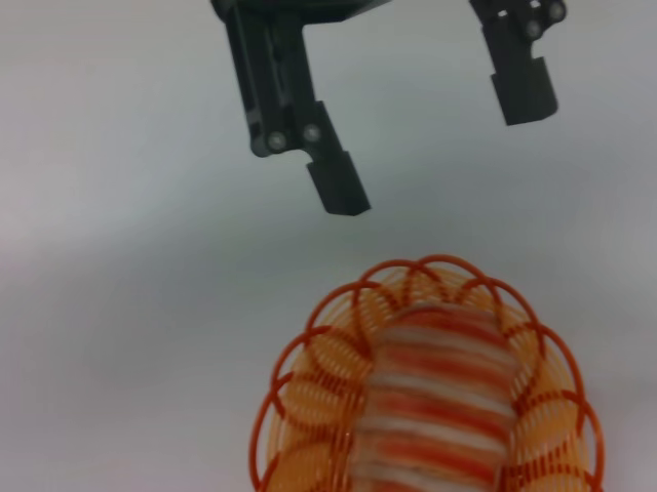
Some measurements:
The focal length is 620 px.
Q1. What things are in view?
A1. A black gripper, a woven basket, a striped item, a pale surface

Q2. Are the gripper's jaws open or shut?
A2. The gripper's jaws are open.

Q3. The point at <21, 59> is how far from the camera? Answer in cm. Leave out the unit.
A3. 37.1

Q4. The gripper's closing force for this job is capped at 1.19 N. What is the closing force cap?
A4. 1.19 N

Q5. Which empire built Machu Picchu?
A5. The Inca Empire

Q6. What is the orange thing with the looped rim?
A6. It is a woven basket.

